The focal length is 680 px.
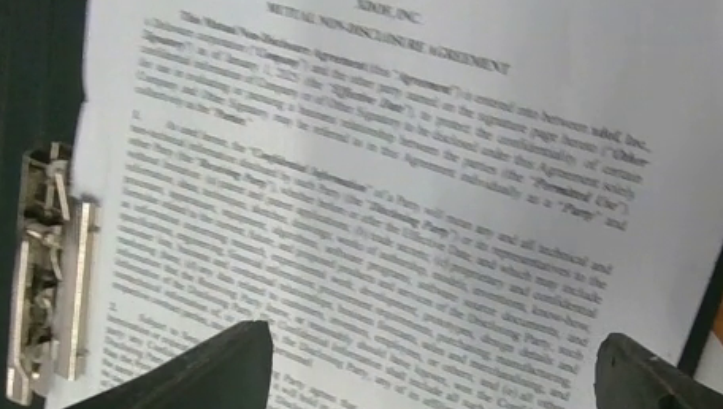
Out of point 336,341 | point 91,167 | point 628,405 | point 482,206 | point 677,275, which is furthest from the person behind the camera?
point 91,167

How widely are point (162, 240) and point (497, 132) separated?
0.402 ft

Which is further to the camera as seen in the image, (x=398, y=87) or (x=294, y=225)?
(x=294, y=225)

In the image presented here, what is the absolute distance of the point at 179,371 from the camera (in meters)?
0.116

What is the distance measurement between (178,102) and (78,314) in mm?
91

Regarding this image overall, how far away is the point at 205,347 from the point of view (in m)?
0.130

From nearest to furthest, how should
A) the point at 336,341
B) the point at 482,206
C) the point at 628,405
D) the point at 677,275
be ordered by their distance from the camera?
1. the point at 628,405
2. the point at 677,275
3. the point at 482,206
4. the point at 336,341

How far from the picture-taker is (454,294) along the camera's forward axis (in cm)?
19.7

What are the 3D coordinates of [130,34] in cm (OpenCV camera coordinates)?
(-7.4, -5.5, 23.8)

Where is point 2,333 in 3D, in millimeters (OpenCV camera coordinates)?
(-140, 52, 286)

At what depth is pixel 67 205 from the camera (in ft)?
0.843

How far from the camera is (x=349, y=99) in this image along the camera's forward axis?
206 mm

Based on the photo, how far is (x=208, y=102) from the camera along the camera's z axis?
0.228 meters

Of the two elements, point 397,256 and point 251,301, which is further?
point 251,301

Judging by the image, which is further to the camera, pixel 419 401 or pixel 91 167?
pixel 91 167

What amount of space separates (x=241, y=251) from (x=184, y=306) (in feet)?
0.106

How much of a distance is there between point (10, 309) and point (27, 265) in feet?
0.095

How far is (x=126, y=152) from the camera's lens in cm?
24.4

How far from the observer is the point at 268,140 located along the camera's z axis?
220 millimetres

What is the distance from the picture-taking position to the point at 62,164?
0.845 feet

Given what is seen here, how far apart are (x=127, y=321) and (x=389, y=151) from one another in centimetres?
12.0

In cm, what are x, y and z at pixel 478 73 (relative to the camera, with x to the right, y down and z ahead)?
(3.3, -3.6, 18.8)
